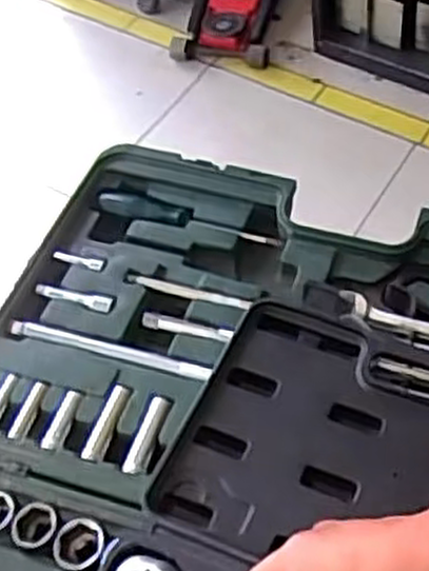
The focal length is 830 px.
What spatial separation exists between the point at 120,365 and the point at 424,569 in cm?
33.6

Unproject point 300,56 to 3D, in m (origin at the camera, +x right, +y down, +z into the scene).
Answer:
(0.221, -0.590, 2.083)

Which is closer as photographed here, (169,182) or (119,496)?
(119,496)

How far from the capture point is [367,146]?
6.374ft

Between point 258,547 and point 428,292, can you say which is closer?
point 258,547

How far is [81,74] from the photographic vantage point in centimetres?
211.7

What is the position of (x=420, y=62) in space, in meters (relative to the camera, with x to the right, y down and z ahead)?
(0.512, -0.558, 1.989)

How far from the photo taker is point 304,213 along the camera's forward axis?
6.195ft

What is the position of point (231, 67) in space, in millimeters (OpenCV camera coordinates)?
(44, -563, 2118)

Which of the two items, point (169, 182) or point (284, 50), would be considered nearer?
point (169, 182)

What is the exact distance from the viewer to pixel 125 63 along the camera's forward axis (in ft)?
7.020

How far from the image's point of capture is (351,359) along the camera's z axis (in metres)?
0.667

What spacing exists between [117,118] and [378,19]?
687 mm

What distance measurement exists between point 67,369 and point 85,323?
0.145 ft

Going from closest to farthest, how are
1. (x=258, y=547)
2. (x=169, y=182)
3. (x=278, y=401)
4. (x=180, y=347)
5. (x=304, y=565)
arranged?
(x=304, y=565) → (x=258, y=547) → (x=278, y=401) → (x=180, y=347) → (x=169, y=182)

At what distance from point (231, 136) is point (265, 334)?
1341 millimetres

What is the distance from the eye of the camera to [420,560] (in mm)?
465

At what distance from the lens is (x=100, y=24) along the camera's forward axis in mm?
2264

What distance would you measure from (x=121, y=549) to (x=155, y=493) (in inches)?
1.93

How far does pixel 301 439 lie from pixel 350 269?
7.67 inches

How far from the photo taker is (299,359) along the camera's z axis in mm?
673

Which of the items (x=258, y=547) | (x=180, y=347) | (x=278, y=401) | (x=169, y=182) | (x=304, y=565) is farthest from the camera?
(x=169, y=182)

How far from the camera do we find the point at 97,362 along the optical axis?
72.8 cm
